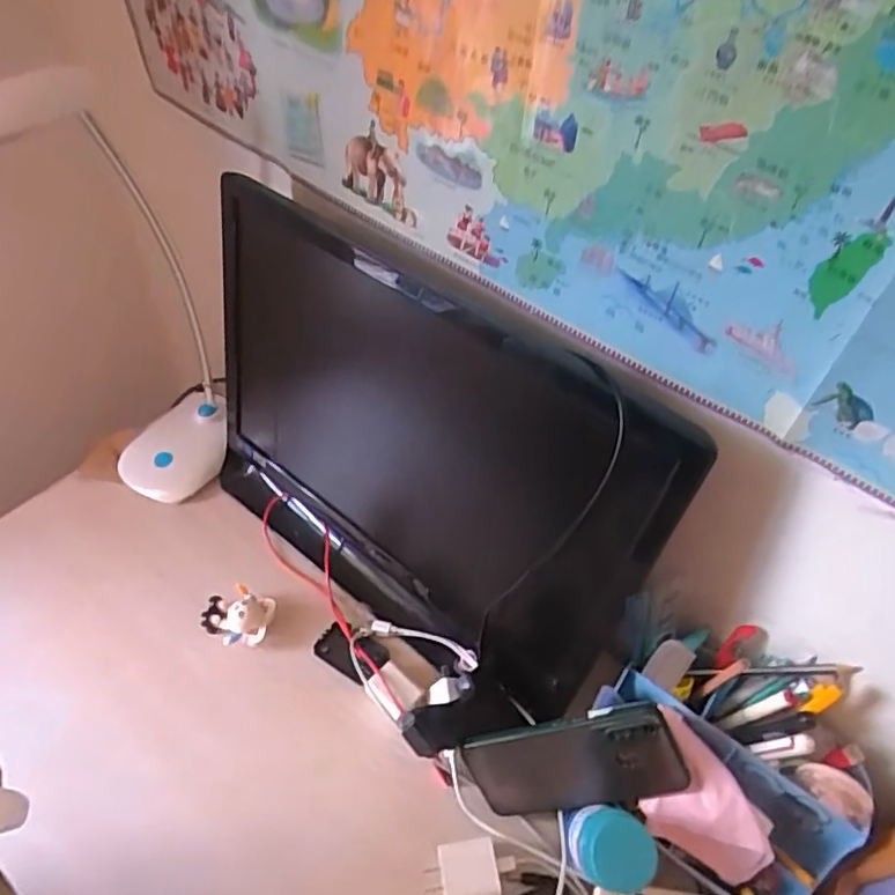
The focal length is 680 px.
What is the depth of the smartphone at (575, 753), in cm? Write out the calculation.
Edge pixels: (476, 786), (675, 740)
True size across the view ≈ 15.7 cm
Size in pixels = √((675 - 476)² + (786 - 740)²) = 204 px
Depth = focal length × true size / size in pixels = 680 × 15.7 / 204 = 52.3 cm
